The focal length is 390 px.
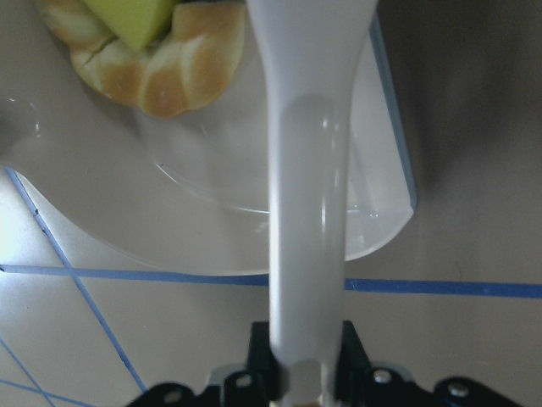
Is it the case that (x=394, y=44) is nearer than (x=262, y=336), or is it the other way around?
(x=262, y=336)

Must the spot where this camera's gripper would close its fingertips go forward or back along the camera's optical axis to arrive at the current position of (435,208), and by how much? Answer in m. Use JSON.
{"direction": "forward", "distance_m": 0.040}

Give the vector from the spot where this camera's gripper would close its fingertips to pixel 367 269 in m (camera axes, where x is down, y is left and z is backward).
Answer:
(-0.019, -0.044, -0.076)

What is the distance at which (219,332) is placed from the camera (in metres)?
0.32

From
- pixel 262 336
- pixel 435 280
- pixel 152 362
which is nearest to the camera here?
pixel 262 336

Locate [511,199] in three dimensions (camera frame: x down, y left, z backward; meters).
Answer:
(-0.001, -0.111, -0.184)

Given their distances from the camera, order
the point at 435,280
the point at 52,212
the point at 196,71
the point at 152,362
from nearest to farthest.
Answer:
the point at 196,71 < the point at 435,280 < the point at 52,212 < the point at 152,362

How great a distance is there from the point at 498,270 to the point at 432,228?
0.04m

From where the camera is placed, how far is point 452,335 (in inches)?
9.42

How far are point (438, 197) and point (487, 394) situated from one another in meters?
0.11

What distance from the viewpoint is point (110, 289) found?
1.153ft

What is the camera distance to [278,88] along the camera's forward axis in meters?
0.12

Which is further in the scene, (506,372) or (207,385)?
(506,372)

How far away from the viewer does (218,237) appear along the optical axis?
26.0 cm

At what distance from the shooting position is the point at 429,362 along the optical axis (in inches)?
10.16

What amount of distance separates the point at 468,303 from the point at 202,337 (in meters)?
0.22

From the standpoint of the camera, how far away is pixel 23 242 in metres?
0.36

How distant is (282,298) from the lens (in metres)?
0.13

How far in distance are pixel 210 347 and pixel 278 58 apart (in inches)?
11.38

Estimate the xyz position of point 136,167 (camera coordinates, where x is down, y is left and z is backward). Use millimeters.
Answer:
(-22, 92, -258)

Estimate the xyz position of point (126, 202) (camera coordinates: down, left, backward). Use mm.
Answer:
(1, 104, -271)

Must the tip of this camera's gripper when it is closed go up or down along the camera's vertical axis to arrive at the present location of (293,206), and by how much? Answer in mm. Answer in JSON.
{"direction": "up", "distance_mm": 58}

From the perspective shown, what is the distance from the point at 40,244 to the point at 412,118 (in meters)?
0.33

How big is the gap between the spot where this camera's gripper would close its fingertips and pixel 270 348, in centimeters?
2.9

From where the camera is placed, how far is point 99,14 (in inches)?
7.83

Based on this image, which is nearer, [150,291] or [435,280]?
[435,280]

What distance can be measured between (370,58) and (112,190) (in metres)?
0.19
